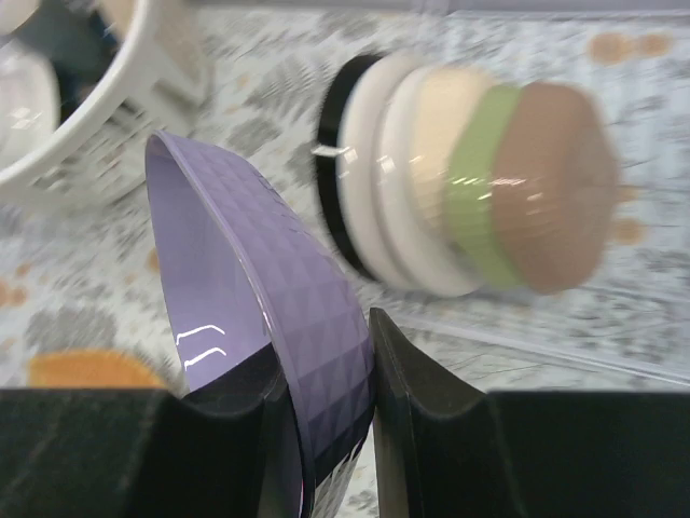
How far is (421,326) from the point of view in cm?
45.1

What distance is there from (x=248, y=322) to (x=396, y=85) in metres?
0.215

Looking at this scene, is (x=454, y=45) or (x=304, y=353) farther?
(x=454, y=45)

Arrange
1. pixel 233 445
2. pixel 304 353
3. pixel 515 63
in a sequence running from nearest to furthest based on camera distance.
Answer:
pixel 233 445
pixel 304 353
pixel 515 63

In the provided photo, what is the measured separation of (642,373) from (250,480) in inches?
17.57

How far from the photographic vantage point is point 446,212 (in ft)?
0.950

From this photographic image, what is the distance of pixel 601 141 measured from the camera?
29.4 centimetres

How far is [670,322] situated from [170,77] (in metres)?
0.582

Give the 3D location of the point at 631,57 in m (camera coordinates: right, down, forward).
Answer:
(0.301, -0.217, 0.442)

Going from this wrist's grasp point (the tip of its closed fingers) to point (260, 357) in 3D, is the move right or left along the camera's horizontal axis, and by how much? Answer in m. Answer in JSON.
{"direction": "left", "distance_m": 0.018}

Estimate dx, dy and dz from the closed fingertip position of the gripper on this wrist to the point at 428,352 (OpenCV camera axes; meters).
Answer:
(0.089, 0.074, 0.296)

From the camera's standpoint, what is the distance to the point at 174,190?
176 mm

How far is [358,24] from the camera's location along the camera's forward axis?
53.4 centimetres

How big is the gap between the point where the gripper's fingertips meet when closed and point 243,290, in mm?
71

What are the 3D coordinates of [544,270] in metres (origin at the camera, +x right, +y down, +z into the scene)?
(0.140, 0.005, 0.295)

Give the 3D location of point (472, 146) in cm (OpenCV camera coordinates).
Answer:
(8.6, -7.9, 28.6)

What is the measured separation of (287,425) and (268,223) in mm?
51

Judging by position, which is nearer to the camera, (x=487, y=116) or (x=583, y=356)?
(x=487, y=116)

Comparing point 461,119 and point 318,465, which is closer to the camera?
point 318,465

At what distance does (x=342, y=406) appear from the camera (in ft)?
0.336

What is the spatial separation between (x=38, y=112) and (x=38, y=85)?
0.036 m

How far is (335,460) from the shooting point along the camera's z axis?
0.337 feet

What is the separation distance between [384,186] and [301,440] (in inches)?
9.41

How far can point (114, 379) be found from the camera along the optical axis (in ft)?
1.695

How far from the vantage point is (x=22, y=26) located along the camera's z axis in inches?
19.51

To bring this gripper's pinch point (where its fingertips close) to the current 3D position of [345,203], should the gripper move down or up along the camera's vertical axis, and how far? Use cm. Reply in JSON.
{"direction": "up", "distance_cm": 6.3}

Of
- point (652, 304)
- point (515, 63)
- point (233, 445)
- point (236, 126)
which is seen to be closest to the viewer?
point (233, 445)
